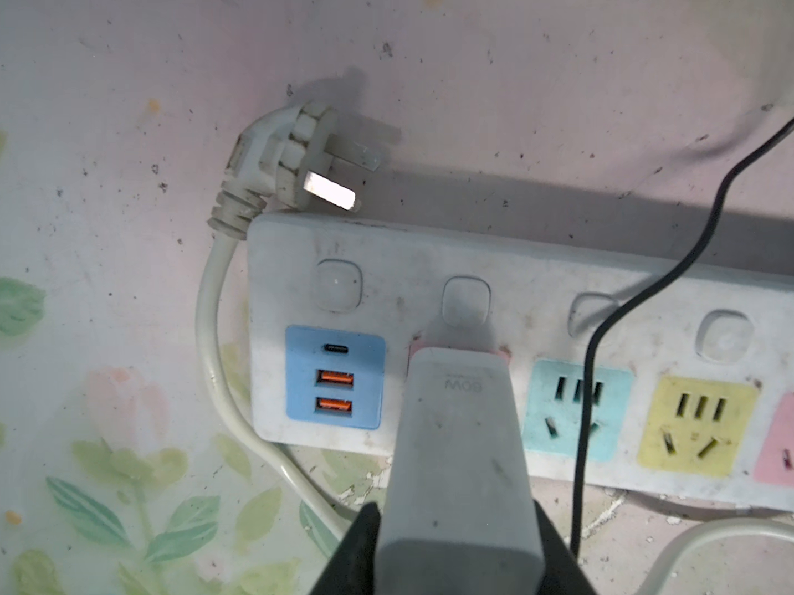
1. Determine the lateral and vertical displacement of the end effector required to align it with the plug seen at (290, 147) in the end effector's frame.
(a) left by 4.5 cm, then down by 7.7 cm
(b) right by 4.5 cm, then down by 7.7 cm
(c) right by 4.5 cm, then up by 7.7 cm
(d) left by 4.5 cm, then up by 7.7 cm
d
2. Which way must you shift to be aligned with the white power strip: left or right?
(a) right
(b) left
a
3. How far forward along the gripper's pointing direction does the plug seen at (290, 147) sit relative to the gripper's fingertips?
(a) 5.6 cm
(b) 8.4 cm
a
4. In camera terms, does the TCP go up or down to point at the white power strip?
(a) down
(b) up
b
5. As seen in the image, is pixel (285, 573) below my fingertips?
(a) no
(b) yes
b
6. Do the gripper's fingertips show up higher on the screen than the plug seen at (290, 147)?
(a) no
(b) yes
a
